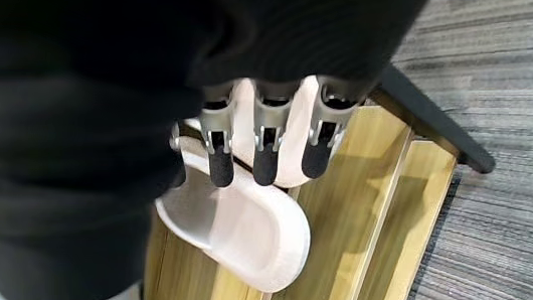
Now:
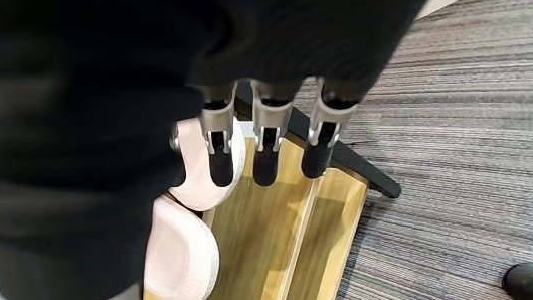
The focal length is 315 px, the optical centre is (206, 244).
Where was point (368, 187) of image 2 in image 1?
[457, 161]
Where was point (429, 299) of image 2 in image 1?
[526, 288]
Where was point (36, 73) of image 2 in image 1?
on the gripper
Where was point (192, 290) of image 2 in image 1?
[281, 270]
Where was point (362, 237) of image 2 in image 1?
[444, 218]
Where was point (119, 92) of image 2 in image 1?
on the gripper
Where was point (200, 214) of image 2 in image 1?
[286, 192]
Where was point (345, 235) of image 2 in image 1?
[427, 215]
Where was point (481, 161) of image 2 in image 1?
out of view
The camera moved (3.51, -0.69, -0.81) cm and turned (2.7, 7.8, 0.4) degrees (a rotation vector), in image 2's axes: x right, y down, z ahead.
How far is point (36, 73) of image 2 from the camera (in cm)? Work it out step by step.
In image 1: it moves with the camera, so can't triangulate
Depth ≈ 3.7 cm
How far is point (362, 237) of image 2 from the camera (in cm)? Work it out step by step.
In image 1: (444, 218)
Lens distortion: small
Without the rotation = (444, 218) rotated by (-2.7, -7.8, -0.4) degrees = (382, 233)
Shift in x = 382 − 362 = 20 px
Pixels from centre = 382 − 206 = 176 px
Depth = (focal length × move right − pixels from centre × move ahead) / shift = (315 × 3.51 − 176 × (-0.81)) / 20 = (1105.65 − (-142.56)) / 20 = 1248.21 / 20 = 62.4 cm
